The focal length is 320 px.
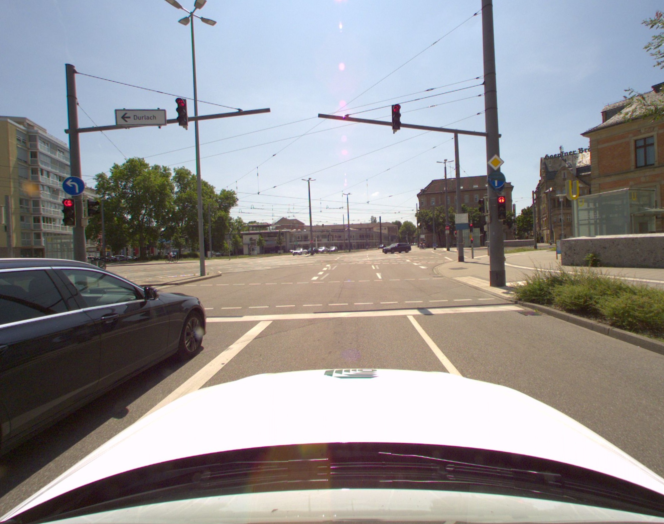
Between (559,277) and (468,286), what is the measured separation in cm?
393

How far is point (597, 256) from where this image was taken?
14.5 m

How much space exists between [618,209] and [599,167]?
1116 cm

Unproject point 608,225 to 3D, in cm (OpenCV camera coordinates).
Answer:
(1835, -236, 2048)

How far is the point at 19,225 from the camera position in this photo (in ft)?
175

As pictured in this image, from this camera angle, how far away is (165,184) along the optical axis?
197 ft

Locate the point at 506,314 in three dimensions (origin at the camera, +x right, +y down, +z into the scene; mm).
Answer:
(3842, 1137, 6989)

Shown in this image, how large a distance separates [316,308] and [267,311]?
1.19m

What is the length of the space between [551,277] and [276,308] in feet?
23.2

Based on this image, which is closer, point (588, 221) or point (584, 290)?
point (584, 290)

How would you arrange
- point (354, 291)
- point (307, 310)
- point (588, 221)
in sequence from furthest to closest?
point (588, 221)
point (354, 291)
point (307, 310)

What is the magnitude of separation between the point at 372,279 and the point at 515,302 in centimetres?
759

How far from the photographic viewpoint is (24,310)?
300 cm

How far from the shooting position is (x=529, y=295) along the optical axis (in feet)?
26.2

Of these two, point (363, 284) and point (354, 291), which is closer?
point (354, 291)

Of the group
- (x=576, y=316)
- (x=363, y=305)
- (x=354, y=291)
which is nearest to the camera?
(x=576, y=316)

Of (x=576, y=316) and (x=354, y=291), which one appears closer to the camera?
(x=576, y=316)

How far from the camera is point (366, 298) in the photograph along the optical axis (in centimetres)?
955

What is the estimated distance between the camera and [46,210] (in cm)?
5816

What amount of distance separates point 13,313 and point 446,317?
257 inches

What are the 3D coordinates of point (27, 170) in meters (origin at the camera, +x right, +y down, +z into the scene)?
(-50.67, -15.14, 55.50)

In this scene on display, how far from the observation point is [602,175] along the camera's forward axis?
27736 millimetres

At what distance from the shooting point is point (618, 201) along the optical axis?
1981 cm
